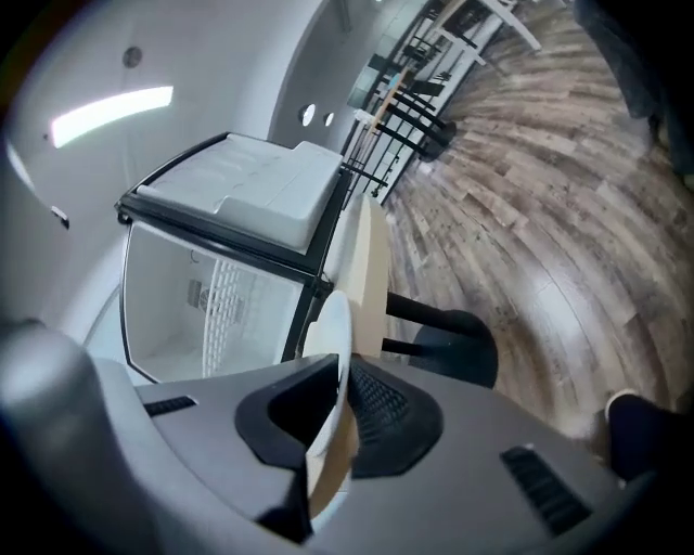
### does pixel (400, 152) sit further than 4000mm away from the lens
no

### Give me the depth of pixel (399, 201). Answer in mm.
2091mm

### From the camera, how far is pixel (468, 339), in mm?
648mm

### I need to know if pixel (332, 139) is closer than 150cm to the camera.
no

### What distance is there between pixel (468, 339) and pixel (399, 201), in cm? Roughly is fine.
197cm

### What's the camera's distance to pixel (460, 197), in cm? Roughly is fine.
99cm

